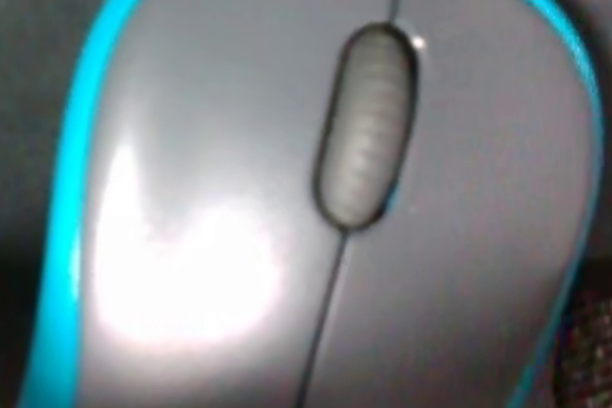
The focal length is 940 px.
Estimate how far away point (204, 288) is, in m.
0.098
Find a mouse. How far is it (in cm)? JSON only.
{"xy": [328, 181], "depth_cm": 9.7}
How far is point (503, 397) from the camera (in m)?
0.101
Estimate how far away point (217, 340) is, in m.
0.098
